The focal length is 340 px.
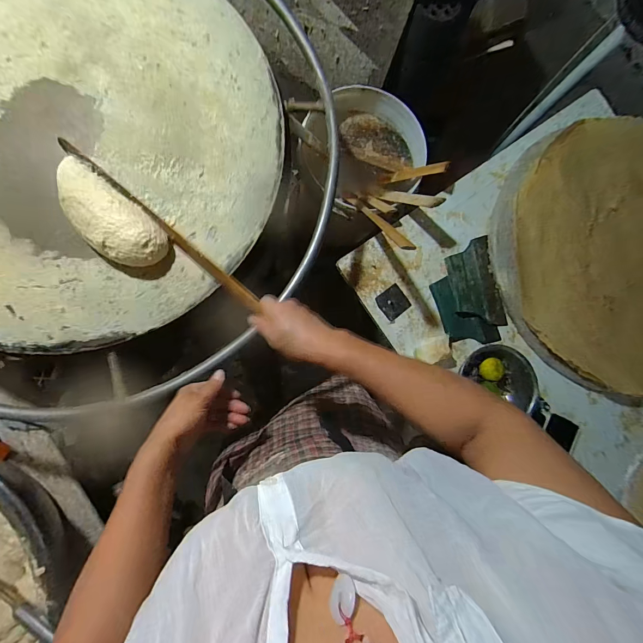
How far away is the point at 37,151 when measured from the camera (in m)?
0.48

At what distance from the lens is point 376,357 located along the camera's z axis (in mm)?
407

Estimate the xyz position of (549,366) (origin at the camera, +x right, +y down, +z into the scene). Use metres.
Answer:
(0.501, 0.099, 0.745)

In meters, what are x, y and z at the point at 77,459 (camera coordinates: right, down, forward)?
(-0.475, 0.268, 0.657)

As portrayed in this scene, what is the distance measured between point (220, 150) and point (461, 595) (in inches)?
22.48

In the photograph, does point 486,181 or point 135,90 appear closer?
point 135,90

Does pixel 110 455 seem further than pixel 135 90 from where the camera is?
Yes

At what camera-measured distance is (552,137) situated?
75.5cm

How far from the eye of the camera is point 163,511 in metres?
0.39

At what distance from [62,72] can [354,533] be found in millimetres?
703

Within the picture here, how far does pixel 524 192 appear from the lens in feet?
2.38

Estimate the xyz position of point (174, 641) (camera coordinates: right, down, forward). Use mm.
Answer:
(-90, 194, 205)

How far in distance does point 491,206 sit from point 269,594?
81.4 cm

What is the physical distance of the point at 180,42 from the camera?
520 mm

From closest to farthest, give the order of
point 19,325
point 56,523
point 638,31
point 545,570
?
point 545,570 → point 19,325 → point 56,523 → point 638,31

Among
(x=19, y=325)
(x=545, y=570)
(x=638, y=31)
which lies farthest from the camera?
(x=638, y=31)

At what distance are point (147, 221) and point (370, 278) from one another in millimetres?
427

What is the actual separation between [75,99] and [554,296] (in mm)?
953

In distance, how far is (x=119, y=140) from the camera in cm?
49.4

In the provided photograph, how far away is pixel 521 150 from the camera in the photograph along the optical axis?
0.79 meters

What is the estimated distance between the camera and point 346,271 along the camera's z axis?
0.70 metres

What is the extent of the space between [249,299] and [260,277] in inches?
17.66

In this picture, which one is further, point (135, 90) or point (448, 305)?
point (448, 305)
